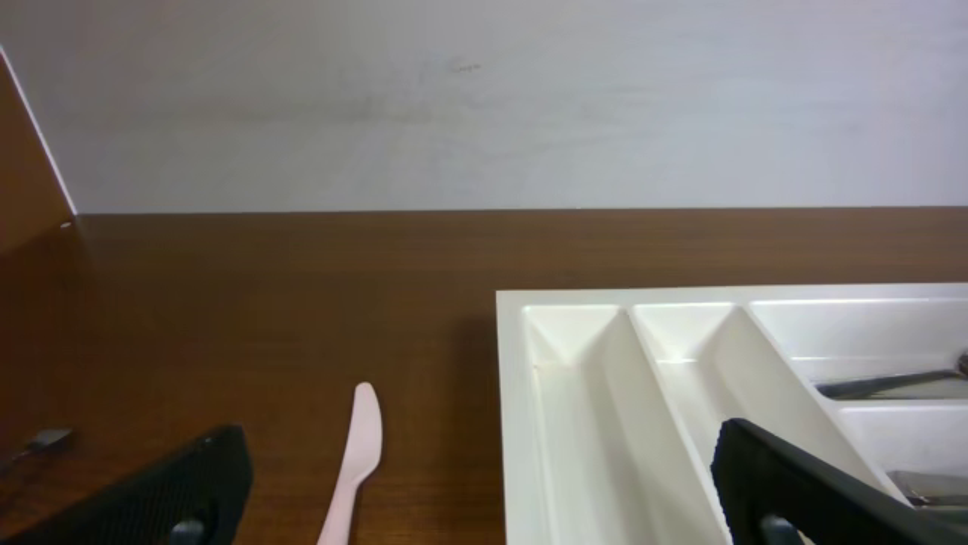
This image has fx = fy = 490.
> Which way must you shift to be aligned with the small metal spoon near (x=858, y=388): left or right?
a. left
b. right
b. right
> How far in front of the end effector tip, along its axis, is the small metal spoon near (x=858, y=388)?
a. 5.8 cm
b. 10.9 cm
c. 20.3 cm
c. 20.3 cm
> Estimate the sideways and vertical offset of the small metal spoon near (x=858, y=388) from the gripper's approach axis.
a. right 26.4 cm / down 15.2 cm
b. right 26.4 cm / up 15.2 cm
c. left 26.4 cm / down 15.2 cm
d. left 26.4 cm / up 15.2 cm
a. right 26.4 cm / down 15.2 cm
